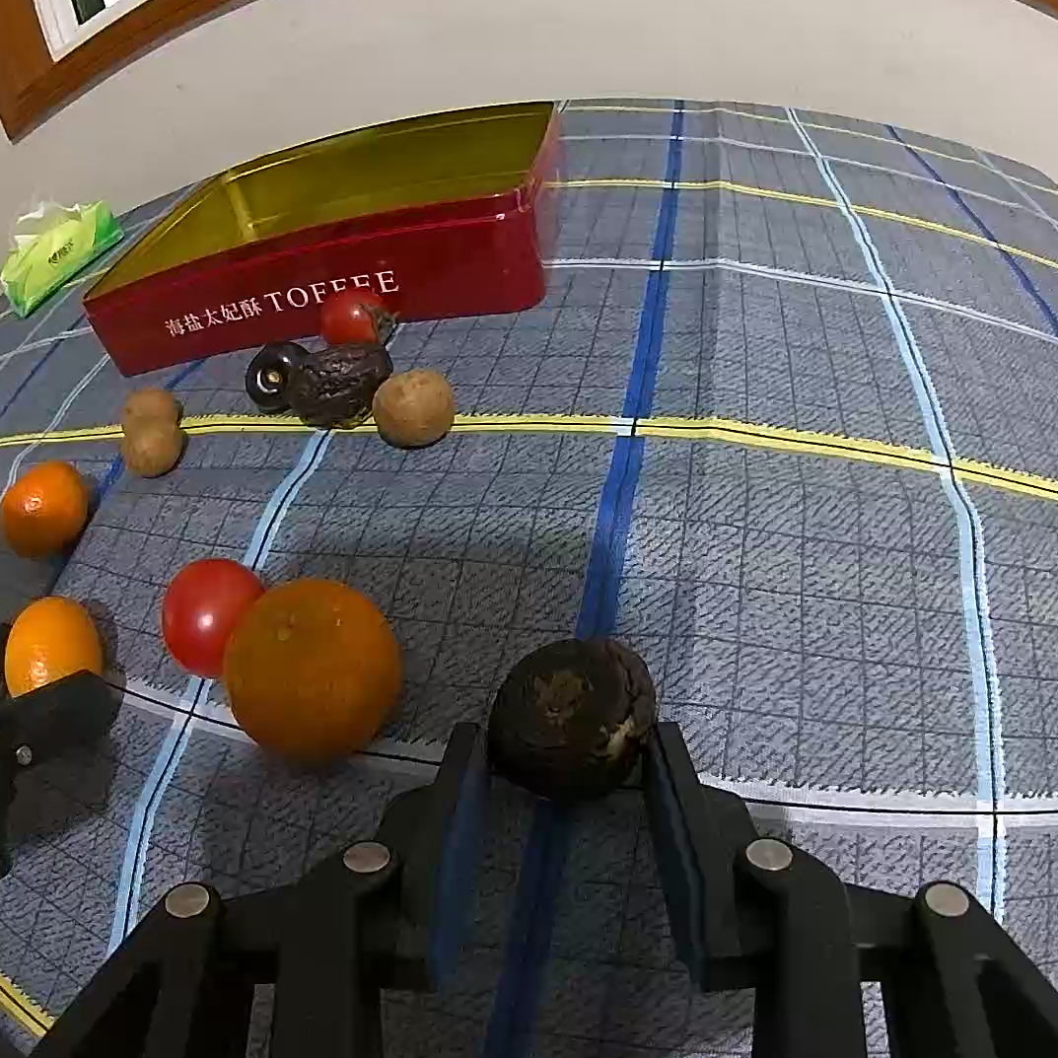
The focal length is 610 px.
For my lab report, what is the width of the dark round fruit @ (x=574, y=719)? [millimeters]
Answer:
30
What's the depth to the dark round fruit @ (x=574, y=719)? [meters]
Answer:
0.112
